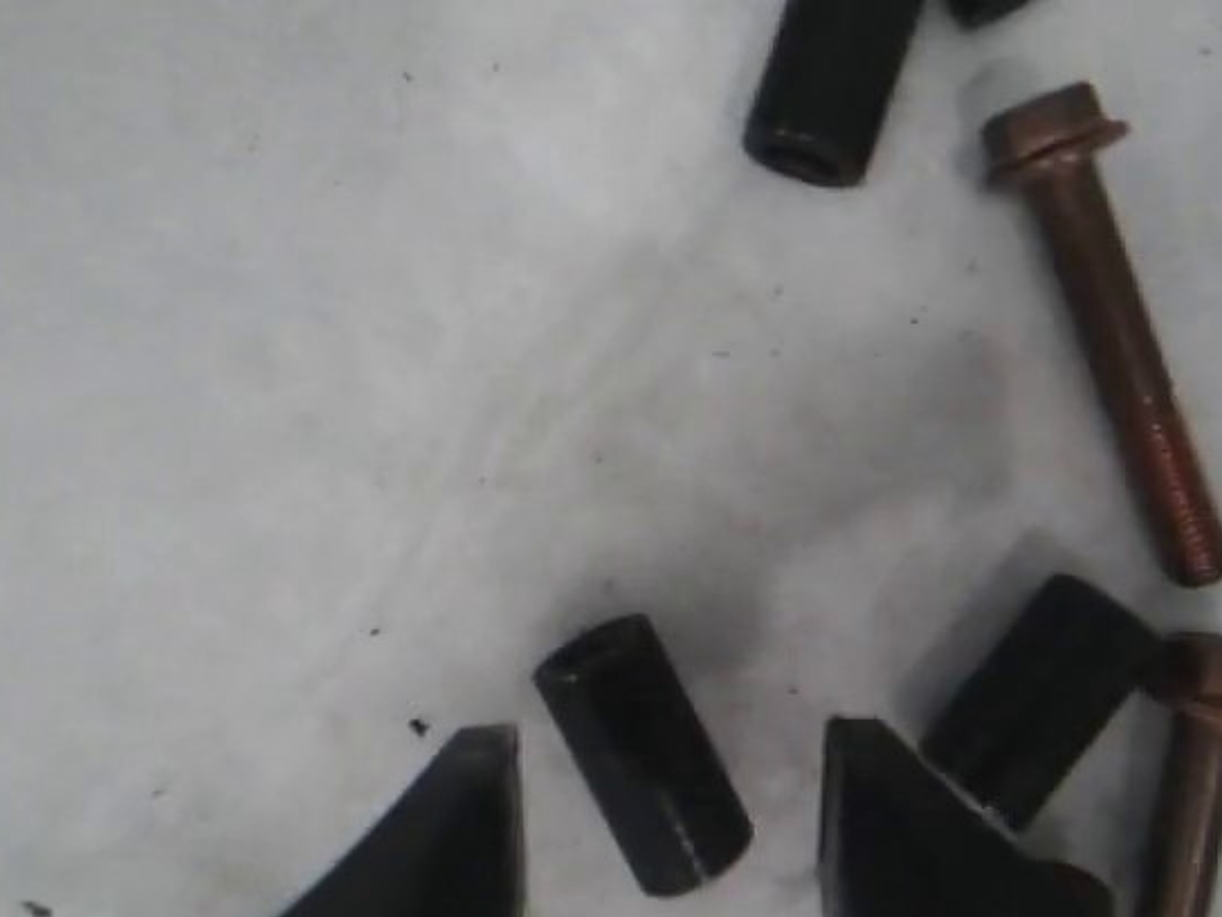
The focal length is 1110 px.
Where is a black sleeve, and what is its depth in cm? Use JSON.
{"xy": [643, 756], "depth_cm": 13.4}
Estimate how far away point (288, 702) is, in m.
0.14
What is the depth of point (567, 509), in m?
0.14
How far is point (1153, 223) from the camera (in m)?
0.16
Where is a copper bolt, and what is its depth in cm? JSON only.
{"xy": [1113, 360], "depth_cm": 14.6}
